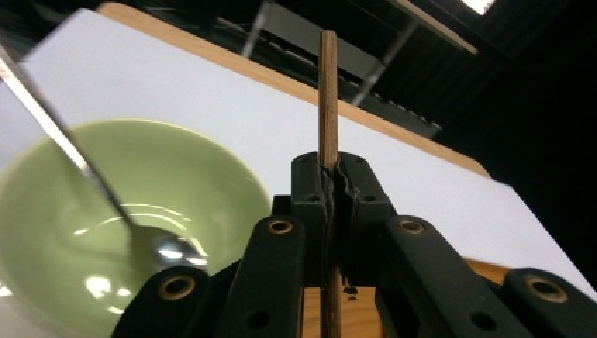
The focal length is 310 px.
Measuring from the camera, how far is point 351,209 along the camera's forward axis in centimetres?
7.9

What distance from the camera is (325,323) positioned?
0.286 ft

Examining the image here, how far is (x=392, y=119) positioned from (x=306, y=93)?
1874mm

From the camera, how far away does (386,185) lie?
39.5 cm

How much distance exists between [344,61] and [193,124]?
1.607 metres

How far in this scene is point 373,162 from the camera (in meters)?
0.418

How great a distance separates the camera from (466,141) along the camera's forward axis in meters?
1.471

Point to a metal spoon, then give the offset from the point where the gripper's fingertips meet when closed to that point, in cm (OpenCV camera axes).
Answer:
(158, 247), offset (-8.5, 3.4, 5.0)

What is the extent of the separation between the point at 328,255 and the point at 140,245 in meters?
0.119

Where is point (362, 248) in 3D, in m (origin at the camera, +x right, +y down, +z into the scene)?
(0.017, 0.021, 0.080)

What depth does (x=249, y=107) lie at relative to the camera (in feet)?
1.174

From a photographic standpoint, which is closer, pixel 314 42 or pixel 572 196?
pixel 572 196

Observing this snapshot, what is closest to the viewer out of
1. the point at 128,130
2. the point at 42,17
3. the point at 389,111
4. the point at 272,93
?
the point at 128,130

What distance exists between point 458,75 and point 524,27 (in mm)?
479

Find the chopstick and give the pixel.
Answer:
(327, 90)

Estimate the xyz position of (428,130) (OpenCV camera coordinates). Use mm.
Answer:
(1049, -317, 2461)

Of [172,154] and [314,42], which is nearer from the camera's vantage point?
[172,154]

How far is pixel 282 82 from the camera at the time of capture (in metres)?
0.485

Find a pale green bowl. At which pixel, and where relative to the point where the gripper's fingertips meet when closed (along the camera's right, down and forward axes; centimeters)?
[175,183], offset (-8.8, 0.2, 8.1)

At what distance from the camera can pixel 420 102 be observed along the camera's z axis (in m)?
2.454
